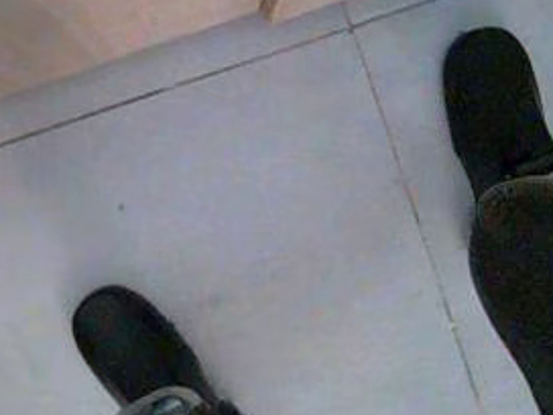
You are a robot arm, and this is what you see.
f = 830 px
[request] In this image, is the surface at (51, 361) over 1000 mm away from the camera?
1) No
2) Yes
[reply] 1)
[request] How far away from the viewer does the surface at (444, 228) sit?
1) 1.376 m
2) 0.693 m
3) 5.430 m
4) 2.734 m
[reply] 2)
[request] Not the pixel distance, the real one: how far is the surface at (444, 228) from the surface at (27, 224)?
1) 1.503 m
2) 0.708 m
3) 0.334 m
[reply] 3)
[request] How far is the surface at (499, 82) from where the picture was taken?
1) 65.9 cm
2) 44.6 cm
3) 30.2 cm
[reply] 1)
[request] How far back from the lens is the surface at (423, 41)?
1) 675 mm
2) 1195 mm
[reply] 1)
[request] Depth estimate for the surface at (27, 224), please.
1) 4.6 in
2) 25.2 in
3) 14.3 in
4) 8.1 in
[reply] 2)
